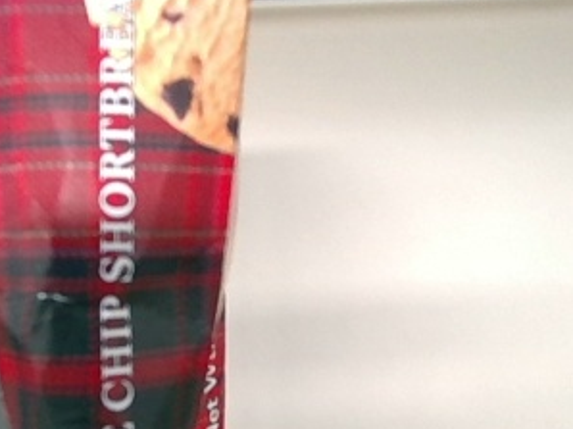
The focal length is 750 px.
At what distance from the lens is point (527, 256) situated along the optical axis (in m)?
0.360

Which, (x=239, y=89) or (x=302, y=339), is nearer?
(x=239, y=89)

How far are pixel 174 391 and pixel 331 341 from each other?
0.246 metres

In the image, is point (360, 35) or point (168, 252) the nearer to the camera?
point (168, 252)

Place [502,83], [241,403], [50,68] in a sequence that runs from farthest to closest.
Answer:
[502,83]
[241,403]
[50,68]

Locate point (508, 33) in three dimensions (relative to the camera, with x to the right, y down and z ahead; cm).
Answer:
(9.8, -8.0, 36.0)

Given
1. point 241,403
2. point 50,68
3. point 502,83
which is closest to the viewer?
point 50,68

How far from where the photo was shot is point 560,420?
1.186ft

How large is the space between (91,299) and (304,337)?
0.253 m

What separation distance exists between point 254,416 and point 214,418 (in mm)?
152

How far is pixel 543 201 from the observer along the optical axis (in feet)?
1.185

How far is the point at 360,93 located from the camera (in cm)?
34.9

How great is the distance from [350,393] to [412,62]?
0.152 metres

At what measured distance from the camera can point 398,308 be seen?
350 millimetres

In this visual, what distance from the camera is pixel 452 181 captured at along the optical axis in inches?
13.97

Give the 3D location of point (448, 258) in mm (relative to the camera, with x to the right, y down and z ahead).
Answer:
(73, 21, 354)

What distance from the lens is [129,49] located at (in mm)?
96

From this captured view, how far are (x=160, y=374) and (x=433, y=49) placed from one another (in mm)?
282

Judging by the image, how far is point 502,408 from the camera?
357 mm

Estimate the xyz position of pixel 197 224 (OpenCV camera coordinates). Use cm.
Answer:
(-1.2, 0.1, 10.2)

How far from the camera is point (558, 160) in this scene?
1.190ft

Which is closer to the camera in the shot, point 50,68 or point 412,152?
point 50,68

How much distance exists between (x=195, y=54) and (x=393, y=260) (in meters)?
0.262
